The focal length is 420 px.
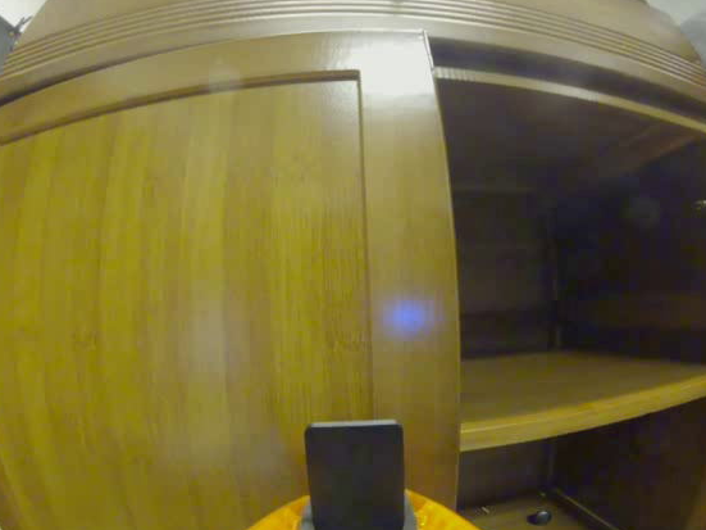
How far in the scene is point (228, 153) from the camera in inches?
7.21

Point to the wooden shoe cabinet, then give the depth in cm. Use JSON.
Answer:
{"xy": [353, 1], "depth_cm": 21.2}

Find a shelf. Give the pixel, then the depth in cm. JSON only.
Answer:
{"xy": [583, 392], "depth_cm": 24.3}

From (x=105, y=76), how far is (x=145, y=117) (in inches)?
1.90

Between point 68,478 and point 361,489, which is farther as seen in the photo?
point 68,478

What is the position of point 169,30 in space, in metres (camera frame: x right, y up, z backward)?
(-0.112, 0.169, -0.198)

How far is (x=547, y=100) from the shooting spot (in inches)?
9.50

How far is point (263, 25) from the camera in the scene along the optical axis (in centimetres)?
20.3

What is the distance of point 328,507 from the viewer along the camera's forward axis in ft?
0.393

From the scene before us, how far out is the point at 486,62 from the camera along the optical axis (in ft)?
0.734

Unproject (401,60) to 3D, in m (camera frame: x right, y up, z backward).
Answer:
(0.026, 0.124, -0.194)

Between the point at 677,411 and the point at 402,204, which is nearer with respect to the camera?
the point at 402,204

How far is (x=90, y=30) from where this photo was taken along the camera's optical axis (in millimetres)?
196

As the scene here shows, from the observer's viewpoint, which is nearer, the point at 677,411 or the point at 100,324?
the point at 100,324

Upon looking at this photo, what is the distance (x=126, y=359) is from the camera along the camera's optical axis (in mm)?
169

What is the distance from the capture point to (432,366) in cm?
17.1

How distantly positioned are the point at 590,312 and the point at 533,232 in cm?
16.1

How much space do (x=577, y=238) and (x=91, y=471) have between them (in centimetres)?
57.5

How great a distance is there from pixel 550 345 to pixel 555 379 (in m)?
0.259
